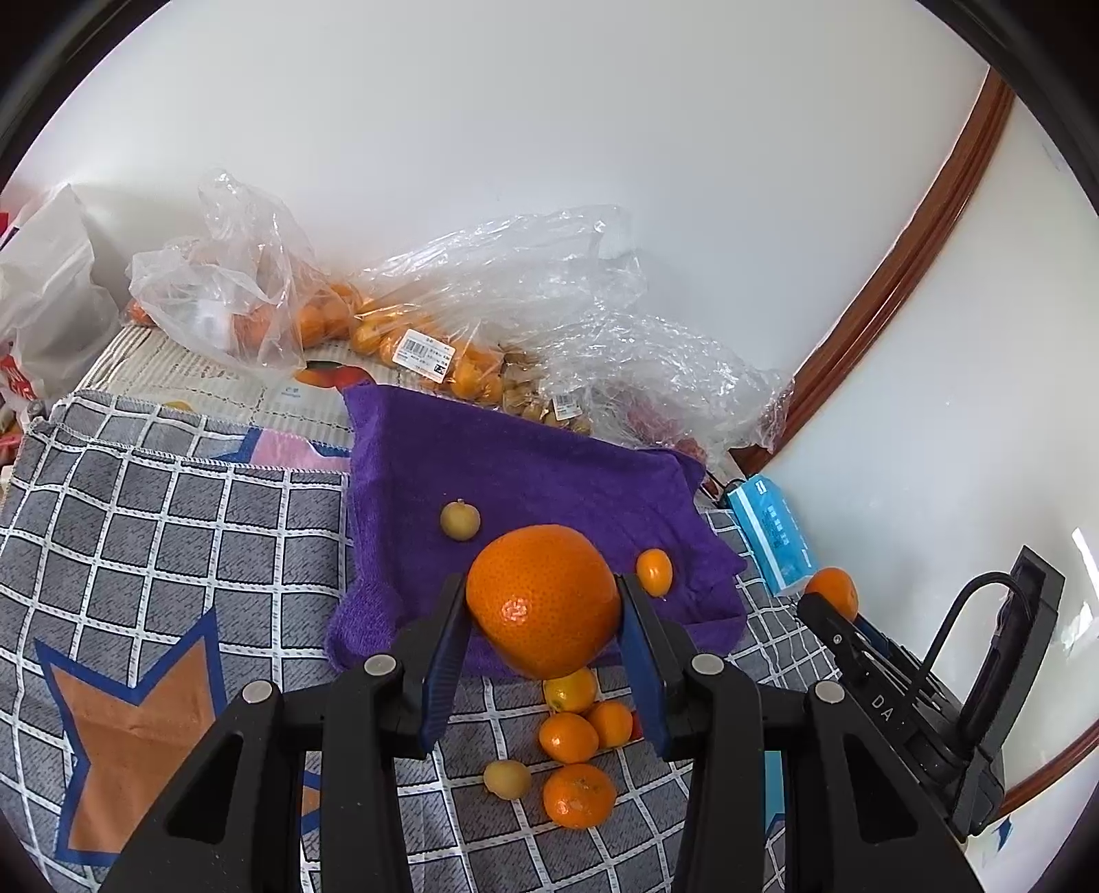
Measure the width of the big orange at pixel <543, 600> from the image. (Unit: m) No need to be exact.
=> 0.03m
Along the viewing direction, how far away is the small round yellow-brown fruit at pixel <505, 776>? (Unit: m) No need to be exact.
=> 0.18m
Please compute the straight-line distance between the big orange at pixel <543, 600> and the small round yellow-brown fruit at pixel <505, 776>. (Unit: m) No need to be exact.
=> 0.16m
